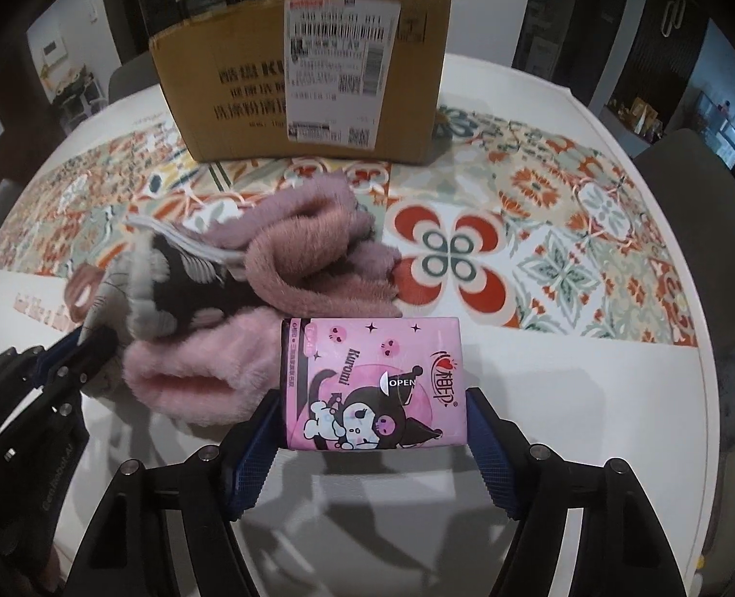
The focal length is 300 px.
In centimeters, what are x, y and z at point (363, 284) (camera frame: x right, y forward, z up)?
(-0.2, 16.0, 0.8)

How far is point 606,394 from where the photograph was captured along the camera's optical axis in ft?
0.47

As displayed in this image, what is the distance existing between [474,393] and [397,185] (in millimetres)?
174

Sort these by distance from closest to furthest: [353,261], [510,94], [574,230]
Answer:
[353,261], [574,230], [510,94]

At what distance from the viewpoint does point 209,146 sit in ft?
0.74

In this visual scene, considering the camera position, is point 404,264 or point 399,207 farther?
point 399,207

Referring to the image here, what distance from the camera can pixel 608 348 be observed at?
159 millimetres

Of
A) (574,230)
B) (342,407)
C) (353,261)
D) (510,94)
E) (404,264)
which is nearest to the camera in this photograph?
(342,407)

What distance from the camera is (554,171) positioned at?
24.8 centimetres

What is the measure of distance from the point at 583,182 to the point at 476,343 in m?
0.24

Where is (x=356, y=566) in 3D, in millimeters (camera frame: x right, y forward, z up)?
(-6, 105, -135)

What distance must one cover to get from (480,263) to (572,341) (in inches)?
3.26

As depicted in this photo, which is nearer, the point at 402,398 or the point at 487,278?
the point at 402,398

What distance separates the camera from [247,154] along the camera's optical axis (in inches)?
9.34

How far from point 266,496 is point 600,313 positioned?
9.76 inches

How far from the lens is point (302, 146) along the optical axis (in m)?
0.23

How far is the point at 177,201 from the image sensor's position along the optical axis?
0.23 m

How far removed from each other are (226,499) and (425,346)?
8.5 centimetres

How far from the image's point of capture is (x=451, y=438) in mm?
96

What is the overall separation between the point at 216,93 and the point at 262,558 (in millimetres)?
316

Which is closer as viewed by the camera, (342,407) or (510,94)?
(342,407)

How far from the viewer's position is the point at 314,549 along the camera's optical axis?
11.0cm

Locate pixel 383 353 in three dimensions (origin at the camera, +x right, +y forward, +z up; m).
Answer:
(0.006, 0.107, -0.020)
